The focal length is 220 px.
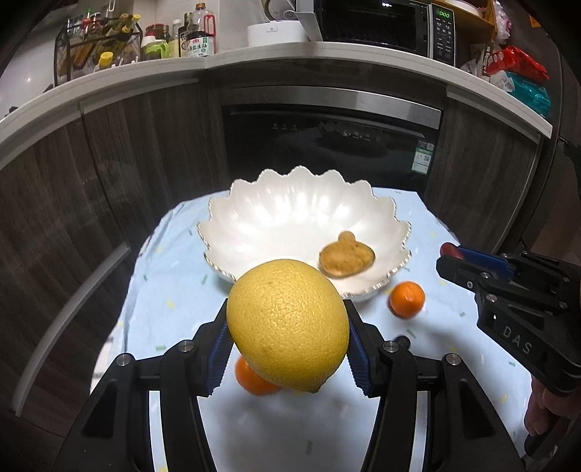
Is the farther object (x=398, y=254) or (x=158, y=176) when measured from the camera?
(x=158, y=176)

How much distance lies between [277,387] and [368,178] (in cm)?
52.5

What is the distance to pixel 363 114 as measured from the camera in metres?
0.44

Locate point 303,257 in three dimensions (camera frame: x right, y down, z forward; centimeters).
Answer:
(2.2, 1.6, 31.5)

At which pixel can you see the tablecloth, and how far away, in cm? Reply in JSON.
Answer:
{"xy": [174, 289], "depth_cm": 26.9}

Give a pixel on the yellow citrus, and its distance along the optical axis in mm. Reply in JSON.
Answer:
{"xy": [288, 325], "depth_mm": 75}

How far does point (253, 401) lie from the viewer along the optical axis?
0.575 ft

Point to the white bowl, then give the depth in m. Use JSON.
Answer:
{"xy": [254, 218], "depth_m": 0.358}

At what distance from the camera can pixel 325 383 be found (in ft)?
0.62

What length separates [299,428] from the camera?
0.506ft

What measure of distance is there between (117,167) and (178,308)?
1.137 feet

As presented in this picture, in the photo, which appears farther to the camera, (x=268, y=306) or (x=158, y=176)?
(x=158, y=176)

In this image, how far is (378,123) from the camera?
438 millimetres

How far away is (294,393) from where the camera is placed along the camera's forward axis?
18.3cm

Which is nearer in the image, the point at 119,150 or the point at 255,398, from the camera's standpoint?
the point at 255,398

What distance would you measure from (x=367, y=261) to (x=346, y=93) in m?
0.40

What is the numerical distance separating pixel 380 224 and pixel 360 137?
280mm

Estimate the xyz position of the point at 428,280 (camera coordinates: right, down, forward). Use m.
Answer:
(0.206, 0.049, 0.278)

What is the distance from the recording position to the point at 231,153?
638mm

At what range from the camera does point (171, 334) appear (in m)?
0.22
